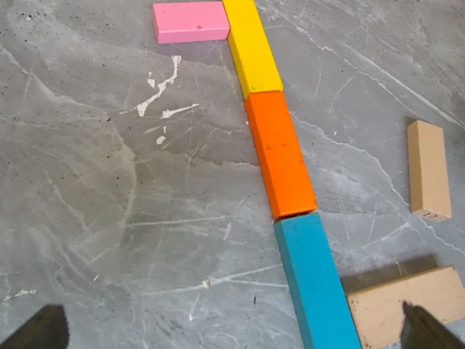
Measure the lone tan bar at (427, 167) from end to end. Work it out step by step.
Actual span ≈ 7.7 cm
Edges: (425, 122), (431, 219)
Span in the image = √((431 − 425)² + (219 − 122)²) = 97 px
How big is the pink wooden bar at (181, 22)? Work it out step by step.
Actual span ≈ 6.0 cm
Edges: (155, 24), (227, 19)
Span in the image = √((227 − 155)² + (24 − 19)²) = 72 px
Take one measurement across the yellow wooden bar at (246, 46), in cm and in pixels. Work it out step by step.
Actual span ≈ 3.3 cm
Edges: (231, 52), (267, 40)
Span in the image = √((267 − 231)² + (52 − 40)²) = 38 px
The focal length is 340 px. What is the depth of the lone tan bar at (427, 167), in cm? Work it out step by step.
Depth = focal length × actual span / span in the image = 340 × 7.7 / 97 = 27.0 cm
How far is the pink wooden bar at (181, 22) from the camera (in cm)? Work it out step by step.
Depth = focal length × actual span / span in the image = 340 × 6.0 / 72 = 28.3 cm
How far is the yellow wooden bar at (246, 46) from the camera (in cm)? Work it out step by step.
Depth = focal length × actual span / span in the image = 340 × 3.3 / 38 = 29.5 cm
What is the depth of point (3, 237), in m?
0.197
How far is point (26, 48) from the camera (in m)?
0.252
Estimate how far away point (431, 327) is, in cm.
8.2
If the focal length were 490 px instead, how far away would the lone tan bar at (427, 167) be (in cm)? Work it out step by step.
Depth = focal length × actual span / span in the image = 490 × 7.7 / 97 = 38.9 cm
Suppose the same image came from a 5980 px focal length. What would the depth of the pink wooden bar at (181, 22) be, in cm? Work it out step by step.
Depth = focal length × actual span / span in the image = 5980 × 6.0 / 72 = 498.3 cm
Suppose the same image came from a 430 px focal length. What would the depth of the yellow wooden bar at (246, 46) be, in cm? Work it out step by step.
Depth = focal length × actual span / span in the image = 430 × 3.3 / 38 = 37.3 cm
